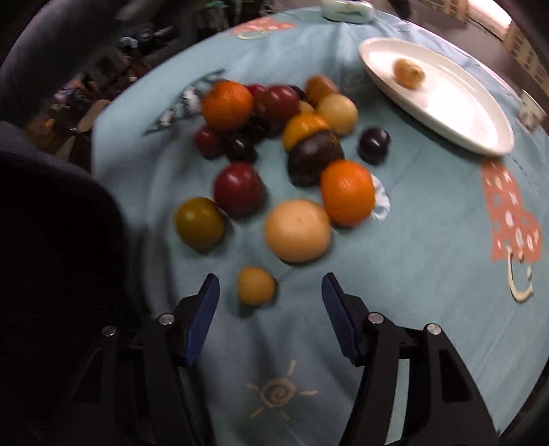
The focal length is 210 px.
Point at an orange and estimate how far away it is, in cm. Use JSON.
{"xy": [347, 189], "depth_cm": 12.4}
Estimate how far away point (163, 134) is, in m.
0.227
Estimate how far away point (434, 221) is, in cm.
14.0
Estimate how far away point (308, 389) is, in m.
0.112
